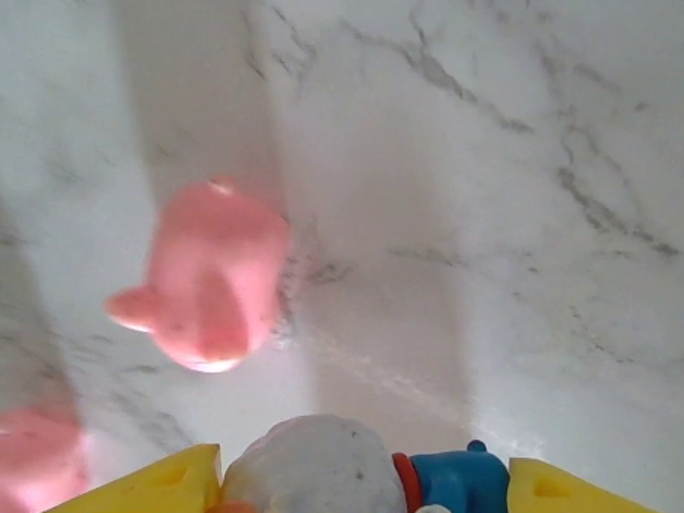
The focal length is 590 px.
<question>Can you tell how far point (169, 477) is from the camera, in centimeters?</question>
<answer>Roughly 8.3 centimeters.</answer>
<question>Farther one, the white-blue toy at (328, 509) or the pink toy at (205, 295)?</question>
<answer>The farther one is the pink toy.</answer>
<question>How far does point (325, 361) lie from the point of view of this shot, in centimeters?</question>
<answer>Maybe 14.9 centimeters.</answer>
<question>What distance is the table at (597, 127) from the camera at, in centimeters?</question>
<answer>About 11.9 centimeters from the camera.</answer>
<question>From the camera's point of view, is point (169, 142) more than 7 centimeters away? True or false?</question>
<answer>true</answer>
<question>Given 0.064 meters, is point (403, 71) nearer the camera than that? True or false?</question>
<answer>false</answer>
